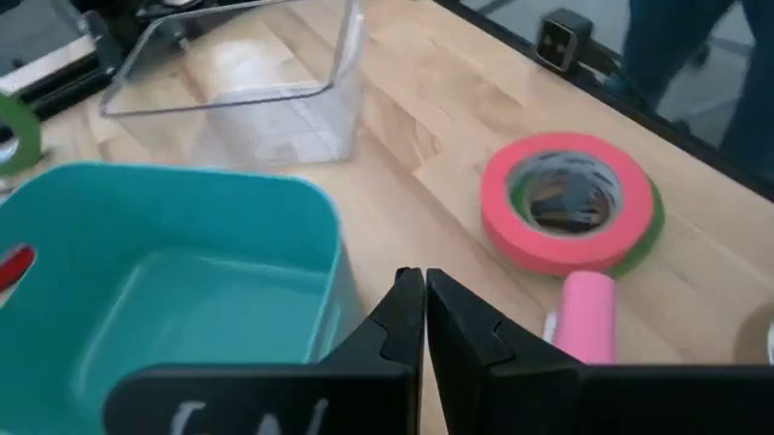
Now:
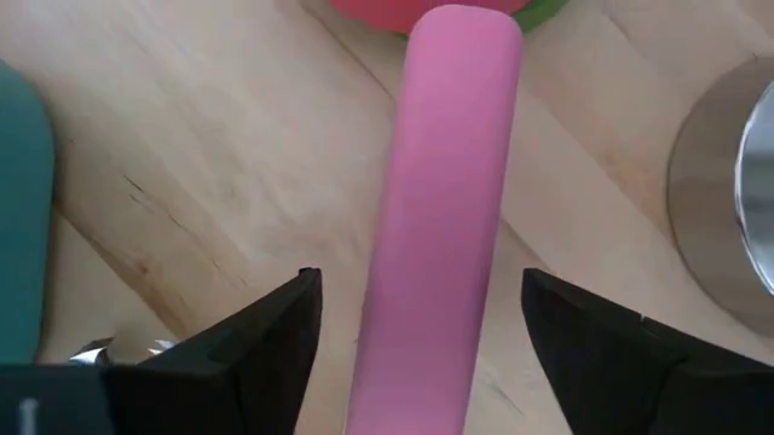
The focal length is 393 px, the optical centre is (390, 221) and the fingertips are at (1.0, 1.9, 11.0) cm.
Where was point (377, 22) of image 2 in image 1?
[540, 269]
